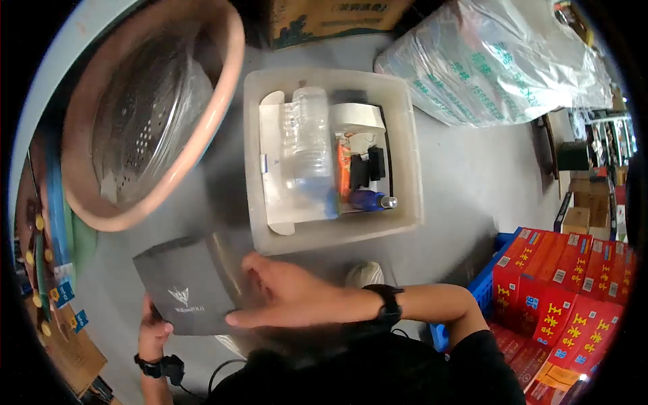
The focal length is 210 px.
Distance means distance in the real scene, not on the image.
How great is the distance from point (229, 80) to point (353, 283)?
1.721 ft

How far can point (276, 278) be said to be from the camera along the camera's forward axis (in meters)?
0.216

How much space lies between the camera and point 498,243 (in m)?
0.677

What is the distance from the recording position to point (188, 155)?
258 mm

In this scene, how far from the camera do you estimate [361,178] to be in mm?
464

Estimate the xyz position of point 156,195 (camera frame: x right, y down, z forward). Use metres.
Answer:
(-0.272, -0.013, 0.250)

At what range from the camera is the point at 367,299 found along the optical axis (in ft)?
0.723

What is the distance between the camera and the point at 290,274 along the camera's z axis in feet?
0.732

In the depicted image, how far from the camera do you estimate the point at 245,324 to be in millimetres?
183

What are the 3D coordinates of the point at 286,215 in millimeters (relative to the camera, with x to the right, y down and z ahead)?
(-75, 22, 385)

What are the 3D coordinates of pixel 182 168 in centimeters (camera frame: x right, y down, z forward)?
(-21.9, -5.3, 25.7)

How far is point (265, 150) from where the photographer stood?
37.3 centimetres

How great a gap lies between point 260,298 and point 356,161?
35.5 centimetres

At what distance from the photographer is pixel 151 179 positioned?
0.288 m
